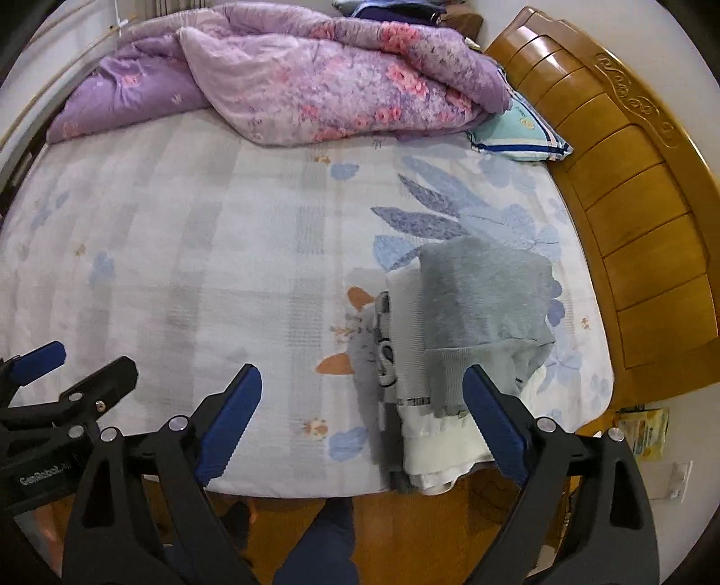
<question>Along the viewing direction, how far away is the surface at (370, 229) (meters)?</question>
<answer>0.566</answer>
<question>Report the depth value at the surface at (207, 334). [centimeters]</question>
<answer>43.5</answer>
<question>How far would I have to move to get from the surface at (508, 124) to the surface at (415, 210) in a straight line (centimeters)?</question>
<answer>58.7</answer>
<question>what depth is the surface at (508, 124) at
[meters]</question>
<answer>0.738</answer>
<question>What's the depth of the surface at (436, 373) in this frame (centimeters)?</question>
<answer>31.7</answer>
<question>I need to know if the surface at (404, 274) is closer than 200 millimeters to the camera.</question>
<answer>no</answer>
